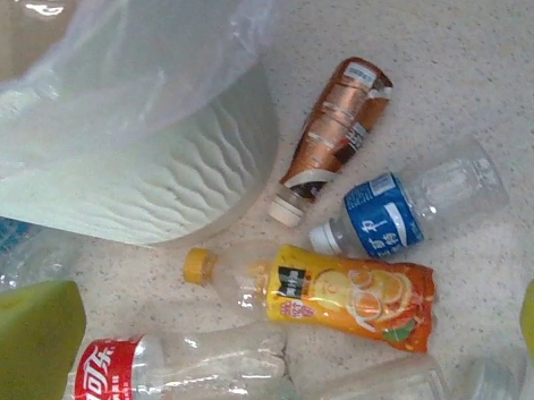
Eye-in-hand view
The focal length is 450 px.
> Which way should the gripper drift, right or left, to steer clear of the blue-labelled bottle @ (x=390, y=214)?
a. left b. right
a
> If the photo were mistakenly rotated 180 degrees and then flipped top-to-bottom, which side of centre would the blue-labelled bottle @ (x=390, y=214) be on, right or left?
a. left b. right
a
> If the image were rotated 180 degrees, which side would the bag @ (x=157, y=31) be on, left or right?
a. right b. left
a
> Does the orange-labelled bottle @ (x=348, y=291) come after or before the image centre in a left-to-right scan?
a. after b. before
a
